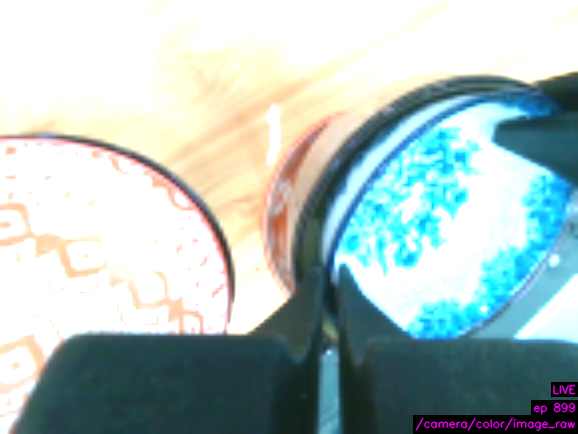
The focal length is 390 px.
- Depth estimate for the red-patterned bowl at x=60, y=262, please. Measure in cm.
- The red-patterned bowl at x=60, y=262 lies at roughly 17.3 cm from the camera.
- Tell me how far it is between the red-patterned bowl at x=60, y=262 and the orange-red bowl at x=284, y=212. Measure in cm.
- The red-patterned bowl at x=60, y=262 and the orange-red bowl at x=284, y=212 are 9.7 cm apart.
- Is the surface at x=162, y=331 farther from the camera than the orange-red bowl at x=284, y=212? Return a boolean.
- True
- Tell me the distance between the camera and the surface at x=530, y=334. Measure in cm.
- The camera is separated from the surface at x=530, y=334 by 33.3 cm.
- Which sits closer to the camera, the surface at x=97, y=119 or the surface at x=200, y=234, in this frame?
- When the surface at x=97, y=119 and the surface at x=200, y=234 are compared by distance to the camera, the closer is the surface at x=200, y=234.
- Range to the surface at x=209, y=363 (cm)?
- The surface at x=209, y=363 lies at roughly 3.4 cm from the camera.
